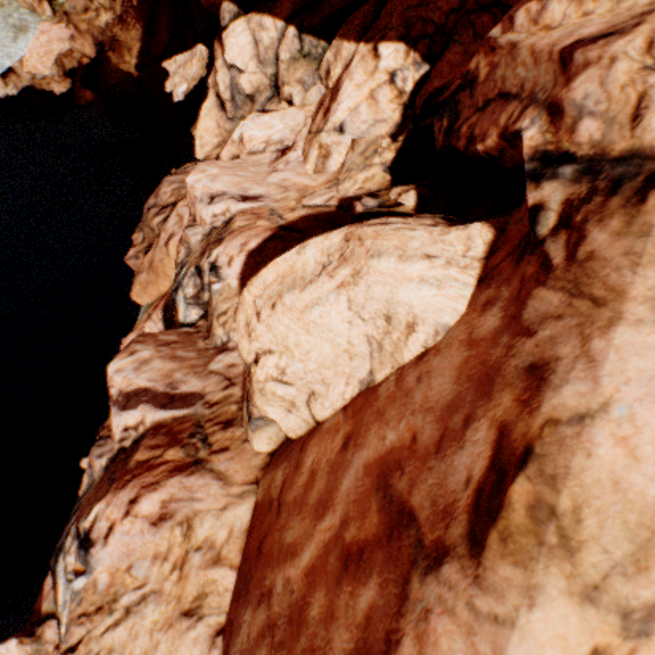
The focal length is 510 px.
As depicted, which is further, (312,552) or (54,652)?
(54,652)

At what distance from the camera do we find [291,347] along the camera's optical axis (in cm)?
503

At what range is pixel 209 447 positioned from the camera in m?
6.18

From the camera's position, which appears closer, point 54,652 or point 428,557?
point 428,557

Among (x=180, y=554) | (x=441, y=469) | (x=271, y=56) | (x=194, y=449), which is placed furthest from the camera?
(x=271, y=56)

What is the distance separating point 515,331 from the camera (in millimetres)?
3859

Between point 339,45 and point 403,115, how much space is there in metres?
2.56

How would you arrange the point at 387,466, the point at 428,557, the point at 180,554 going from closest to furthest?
the point at 428,557
the point at 387,466
the point at 180,554

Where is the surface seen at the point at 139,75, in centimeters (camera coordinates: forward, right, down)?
(1985, -777, -1042)

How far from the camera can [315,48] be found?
11014 millimetres

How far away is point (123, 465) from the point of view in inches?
250

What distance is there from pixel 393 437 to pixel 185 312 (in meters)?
6.05

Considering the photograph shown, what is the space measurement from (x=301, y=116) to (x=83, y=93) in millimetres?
13328

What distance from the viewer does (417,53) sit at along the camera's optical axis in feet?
29.7

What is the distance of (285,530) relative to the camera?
4.79 meters

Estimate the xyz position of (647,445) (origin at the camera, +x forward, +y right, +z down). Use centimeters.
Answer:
(293, 178, 64)

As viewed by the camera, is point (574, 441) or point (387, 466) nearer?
point (574, 441)

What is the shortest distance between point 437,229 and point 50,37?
958 inches

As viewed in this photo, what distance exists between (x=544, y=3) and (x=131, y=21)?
22.6 m

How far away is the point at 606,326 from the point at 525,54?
3.68 m

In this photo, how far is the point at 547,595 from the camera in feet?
9.17

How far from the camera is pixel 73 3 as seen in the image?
23318mm

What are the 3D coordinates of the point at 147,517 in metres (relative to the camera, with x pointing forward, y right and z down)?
(5.55, -1.85, 1.90)
